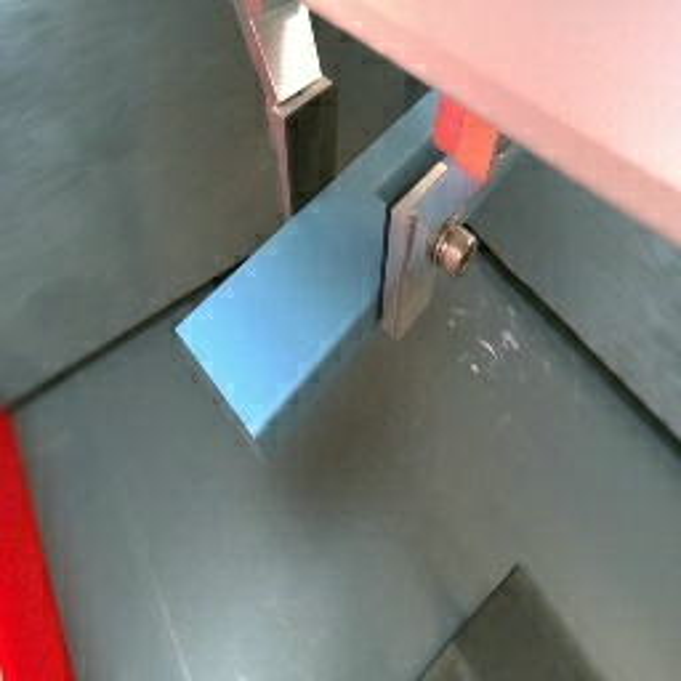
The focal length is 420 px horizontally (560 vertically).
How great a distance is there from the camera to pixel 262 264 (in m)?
0.13

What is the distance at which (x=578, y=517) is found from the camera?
212 millimetres

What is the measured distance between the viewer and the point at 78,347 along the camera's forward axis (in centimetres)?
24.3

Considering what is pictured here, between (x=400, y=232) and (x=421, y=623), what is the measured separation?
5.81 inches

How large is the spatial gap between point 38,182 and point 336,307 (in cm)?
20.0

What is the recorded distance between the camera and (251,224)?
0.28 meters

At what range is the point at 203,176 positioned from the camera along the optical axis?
0.859 ft

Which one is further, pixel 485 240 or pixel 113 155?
pixel 485 240

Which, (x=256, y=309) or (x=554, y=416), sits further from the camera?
(x=554, y=416)

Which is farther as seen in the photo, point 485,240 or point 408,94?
point 408,94

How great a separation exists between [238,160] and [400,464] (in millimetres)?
175

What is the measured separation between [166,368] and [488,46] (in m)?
0.23

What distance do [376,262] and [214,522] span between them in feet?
0.46

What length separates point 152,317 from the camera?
26.6cm

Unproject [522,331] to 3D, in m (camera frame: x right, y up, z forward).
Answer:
(0.121, 0.004, 0.263)

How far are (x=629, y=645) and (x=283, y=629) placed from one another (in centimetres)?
15.7

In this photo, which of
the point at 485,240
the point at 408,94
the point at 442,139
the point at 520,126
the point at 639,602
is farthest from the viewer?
the point at 408,94

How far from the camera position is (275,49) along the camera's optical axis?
0.397ft

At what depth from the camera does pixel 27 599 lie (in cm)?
17.4

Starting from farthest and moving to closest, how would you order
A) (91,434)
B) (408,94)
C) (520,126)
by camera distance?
(408,94) > (91,434) > (520,126)

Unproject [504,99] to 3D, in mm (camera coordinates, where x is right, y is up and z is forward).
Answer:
(26, 27, 61)

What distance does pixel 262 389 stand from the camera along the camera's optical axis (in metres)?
0.11

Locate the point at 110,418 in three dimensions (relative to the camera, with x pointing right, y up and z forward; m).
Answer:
(-0.127, -0.034, 0.236)
